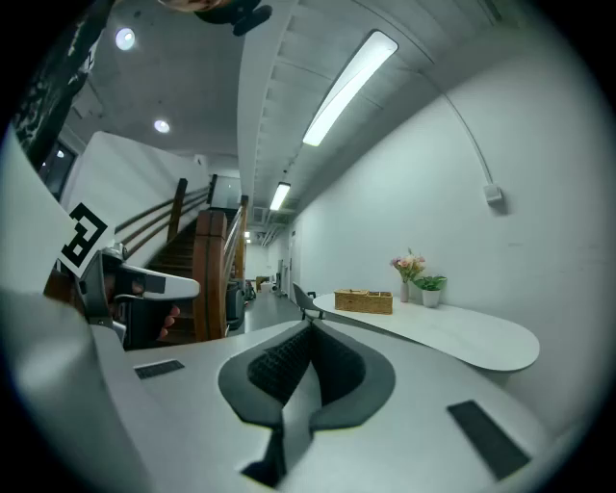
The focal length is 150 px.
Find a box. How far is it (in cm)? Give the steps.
Pixel: (363, 301)
Edges: (335, 299), (392, 303)
Apparent size = √((392 − 335)² + (303 − 299)²) = 57 px
Real size ≈ 30.5 cm
Distance = focal length × real size ÷ apparent size = 150 × 30.5 ÷ 57 = 80.3 cm
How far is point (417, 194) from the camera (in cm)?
89.8
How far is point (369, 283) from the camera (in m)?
1.315
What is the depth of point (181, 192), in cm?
229.7
